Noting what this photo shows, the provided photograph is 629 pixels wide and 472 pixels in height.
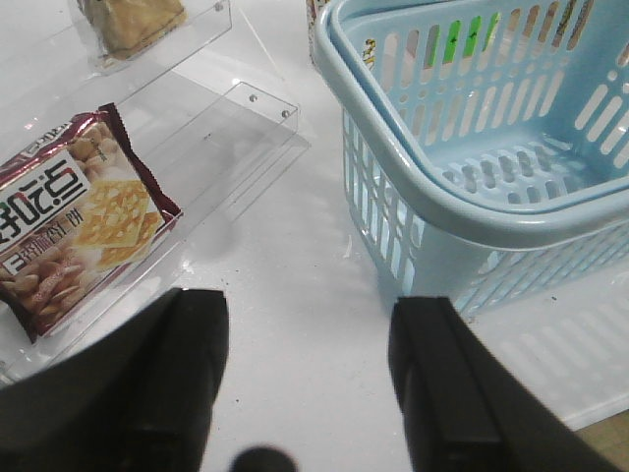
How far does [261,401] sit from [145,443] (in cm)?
29.6

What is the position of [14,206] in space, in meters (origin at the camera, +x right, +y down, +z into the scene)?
(-0.195, -0.005, 0.315)

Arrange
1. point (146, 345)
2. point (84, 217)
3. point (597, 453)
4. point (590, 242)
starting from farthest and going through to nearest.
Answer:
point (84, 217)
point (590, 242)
point (146, 345)
point (597, 453)

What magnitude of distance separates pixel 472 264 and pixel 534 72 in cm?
26.2

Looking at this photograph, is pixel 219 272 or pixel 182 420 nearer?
pixel 182 420

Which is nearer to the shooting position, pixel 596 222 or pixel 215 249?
pixel 596 222

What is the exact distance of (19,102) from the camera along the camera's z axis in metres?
0.55

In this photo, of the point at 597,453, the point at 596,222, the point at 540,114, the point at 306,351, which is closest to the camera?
the point at 597,453

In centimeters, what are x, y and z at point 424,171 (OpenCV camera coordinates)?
(5.5, -2.2, 24.5)

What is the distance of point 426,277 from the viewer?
0.33 meters

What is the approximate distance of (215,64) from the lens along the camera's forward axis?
608 mm

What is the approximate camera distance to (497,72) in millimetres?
442

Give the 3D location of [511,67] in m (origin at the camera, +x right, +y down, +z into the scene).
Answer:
(0.179, -0.134, 0.444)

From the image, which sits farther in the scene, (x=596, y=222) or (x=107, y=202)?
(x=107, y=202)

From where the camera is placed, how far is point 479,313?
39.3cm

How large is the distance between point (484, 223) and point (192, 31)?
0.34 metres

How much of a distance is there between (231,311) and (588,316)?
295 millimetres

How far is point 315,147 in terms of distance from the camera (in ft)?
1.71

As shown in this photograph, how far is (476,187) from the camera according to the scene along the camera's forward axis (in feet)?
1.56

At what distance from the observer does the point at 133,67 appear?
0.41 m

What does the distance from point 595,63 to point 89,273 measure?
48.2cm

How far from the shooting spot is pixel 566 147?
0.51 m

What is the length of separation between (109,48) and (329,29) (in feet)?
0.67
